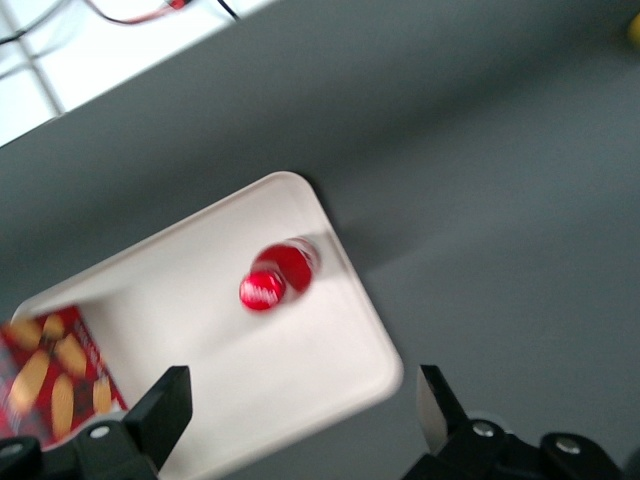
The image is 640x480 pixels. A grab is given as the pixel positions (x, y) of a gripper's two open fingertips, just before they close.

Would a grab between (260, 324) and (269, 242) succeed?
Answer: Yes

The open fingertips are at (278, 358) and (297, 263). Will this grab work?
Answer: No

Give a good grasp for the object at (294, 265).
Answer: [[259, 248], [291, 309]]

